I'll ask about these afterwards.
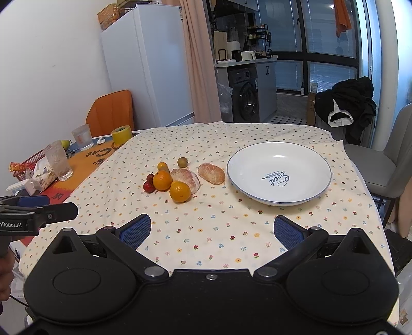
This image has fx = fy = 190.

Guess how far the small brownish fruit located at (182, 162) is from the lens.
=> about 459 mm
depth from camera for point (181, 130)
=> about 685 mm
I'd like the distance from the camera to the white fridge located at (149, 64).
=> about 989 mm
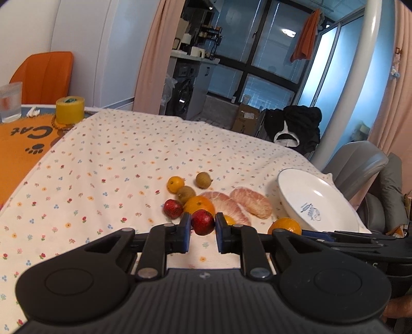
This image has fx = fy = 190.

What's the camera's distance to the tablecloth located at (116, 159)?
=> about 310 mm
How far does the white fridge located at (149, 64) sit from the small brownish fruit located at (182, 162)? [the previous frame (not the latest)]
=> about 870 mm
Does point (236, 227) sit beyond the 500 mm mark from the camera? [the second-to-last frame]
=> nope
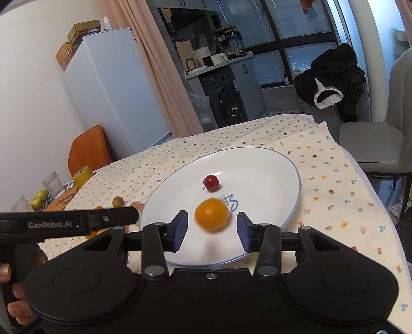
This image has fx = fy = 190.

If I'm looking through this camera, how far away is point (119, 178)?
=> about 495 mm
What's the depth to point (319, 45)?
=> about 1801 mm
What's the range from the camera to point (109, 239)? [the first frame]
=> about 74 mm
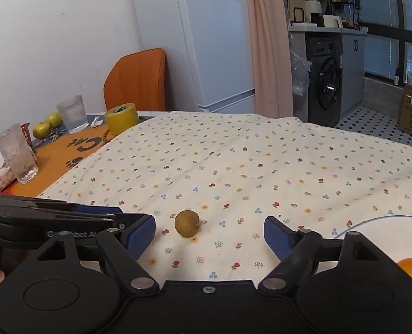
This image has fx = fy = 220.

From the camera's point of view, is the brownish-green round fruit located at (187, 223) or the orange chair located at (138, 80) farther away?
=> the orange chair
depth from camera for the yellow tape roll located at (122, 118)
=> about 483 mm
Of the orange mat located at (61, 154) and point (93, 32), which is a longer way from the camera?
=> point (93, 32)
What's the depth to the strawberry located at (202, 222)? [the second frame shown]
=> about 139 mm
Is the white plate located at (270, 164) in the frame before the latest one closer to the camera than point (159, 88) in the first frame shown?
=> yep
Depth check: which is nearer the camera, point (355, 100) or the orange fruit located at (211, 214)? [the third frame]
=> the orange fruit located at (211, 214)
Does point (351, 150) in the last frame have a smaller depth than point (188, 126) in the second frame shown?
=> yep
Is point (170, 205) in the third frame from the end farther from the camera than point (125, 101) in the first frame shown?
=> nope
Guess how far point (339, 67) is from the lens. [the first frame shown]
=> about 1912 mm
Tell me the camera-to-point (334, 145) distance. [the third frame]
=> about 274 mm
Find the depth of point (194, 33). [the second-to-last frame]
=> about 2160 mm
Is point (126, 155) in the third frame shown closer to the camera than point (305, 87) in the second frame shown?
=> yep
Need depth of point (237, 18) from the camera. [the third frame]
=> about 2131 mm
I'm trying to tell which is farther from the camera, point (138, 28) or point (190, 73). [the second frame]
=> point (190, 73)
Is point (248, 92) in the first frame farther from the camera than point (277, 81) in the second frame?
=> nope
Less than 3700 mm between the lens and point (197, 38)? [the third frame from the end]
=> yep
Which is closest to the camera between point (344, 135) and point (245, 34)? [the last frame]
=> point (344, 135)
